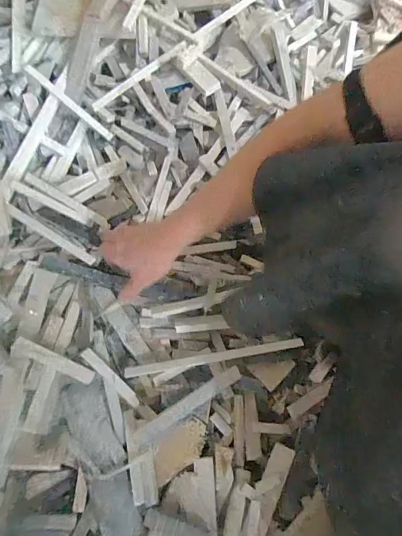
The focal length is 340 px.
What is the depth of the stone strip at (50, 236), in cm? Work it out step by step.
Opposite edges: (9, 210), (97, 262)
Physical size ≈ 16.5 cm
Size in pixels = √((97 - 9)² + (262 - 210)²) = 102 px
Distance = focal length × physical size / size in pixels = 340 × 16.5 / 102 = 55.0 cm
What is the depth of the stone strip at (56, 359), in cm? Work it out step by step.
Opposite edges: (13, 343), (93, 378)
Physical size ≈ 12.2 cm
Size in pixels = √((93 - 13)² + (378 - 343)²) = 87 px
Distance = focal length × physical size / size in pixels = 340 × 12.2 / 87 = 47.7 cm
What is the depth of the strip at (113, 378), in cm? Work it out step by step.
Opposite edges: (83, 350), (139, 405)
Physical size ≈ 11.3 cm
Size in pixels = √((139 - 83)² + (405 - 350)²) = 78 px
Distance = focal length × physical size / size in pixels = 340 × 11.3 / 78 = 49.3 cm
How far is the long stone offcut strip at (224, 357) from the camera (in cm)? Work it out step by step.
Opposite edges: (124, 372), (302, 342)
Physical size ≈ 27.8 cm
Size in pixels = √((302 - 124)² + (372 - 342)²) = 181 px
Distance = focal length × physical size / size in pixels = 340 × 27.8 / 181 = 52.2 cm
